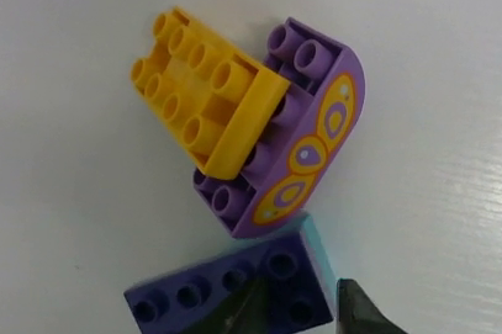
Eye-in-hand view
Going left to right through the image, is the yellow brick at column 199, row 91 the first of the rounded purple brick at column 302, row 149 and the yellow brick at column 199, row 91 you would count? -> Yes
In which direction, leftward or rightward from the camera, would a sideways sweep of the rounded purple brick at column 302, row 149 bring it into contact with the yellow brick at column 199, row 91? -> Leftward
